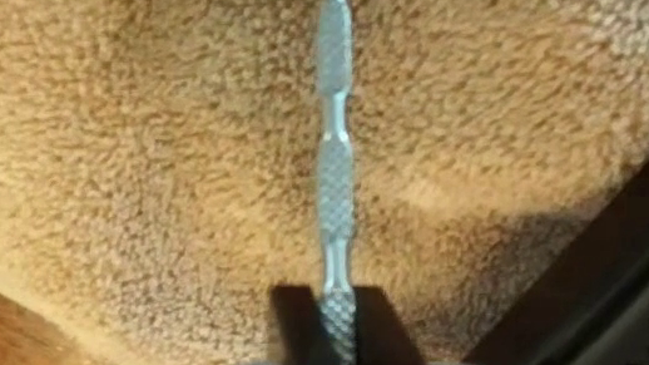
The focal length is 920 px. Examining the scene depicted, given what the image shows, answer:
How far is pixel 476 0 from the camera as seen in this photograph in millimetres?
208

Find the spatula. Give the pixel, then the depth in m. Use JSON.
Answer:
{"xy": [336, 45], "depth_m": 0.178}

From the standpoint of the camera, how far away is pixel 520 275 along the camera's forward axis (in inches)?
9.42

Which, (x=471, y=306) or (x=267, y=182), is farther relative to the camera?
(x=471, y=306)

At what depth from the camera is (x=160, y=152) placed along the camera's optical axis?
0.21 metres

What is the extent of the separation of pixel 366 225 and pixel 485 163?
0.03 metres

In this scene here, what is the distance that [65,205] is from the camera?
21.4 cm

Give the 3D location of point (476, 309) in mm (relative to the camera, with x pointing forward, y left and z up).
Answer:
(243, -38, -33)

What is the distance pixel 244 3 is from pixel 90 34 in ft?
0.11

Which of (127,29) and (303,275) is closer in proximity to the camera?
(127,29)

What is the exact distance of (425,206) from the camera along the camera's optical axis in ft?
0.74

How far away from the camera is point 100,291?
0.22 metres

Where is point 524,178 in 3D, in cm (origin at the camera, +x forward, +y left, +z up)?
(22.1, -4.4, 0.0)

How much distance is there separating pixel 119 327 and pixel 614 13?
133 millimetres

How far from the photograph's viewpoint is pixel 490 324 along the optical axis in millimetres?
247

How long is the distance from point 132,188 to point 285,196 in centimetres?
3.7

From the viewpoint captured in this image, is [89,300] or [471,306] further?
[471,306]

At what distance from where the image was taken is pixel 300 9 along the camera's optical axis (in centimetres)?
20.7
